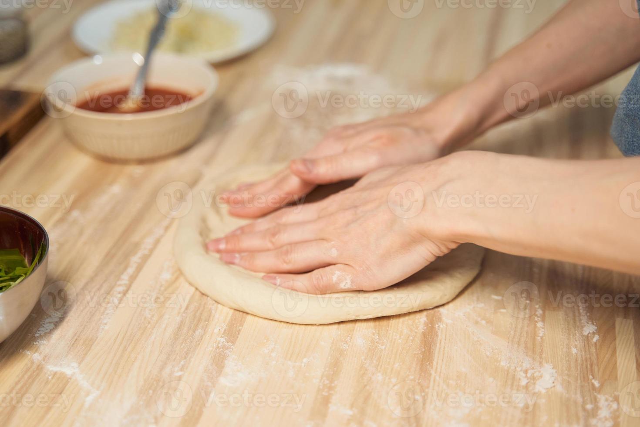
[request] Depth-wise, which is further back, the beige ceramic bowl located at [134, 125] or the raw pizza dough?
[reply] the beige ceramic bowl
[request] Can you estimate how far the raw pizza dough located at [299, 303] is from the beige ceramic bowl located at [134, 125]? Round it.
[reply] 8 inches
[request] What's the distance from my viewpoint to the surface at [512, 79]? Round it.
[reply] 27 inches
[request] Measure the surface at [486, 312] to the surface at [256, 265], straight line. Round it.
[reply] 6 inches
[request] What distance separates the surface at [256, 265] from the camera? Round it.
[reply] 25 inches
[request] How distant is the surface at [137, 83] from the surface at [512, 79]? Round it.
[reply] 12 inches
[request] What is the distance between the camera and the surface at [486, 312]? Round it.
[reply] 24 inches
